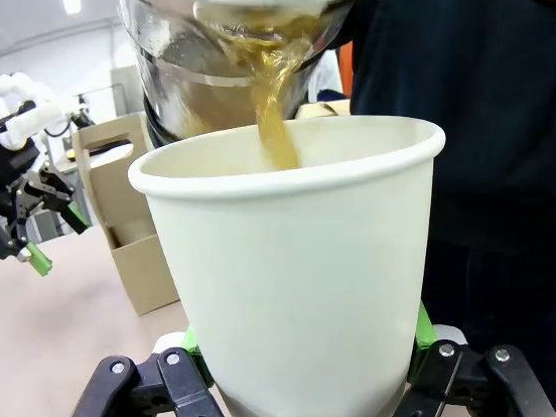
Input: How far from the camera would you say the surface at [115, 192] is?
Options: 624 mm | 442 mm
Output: 442 mm
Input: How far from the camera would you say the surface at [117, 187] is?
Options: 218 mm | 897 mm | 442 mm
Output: 442 mm
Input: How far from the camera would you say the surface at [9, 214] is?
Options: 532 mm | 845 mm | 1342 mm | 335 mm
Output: 335 mm
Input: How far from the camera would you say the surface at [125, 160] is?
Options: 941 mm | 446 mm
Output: 446 mm
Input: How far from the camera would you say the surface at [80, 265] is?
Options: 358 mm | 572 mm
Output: 572 mm
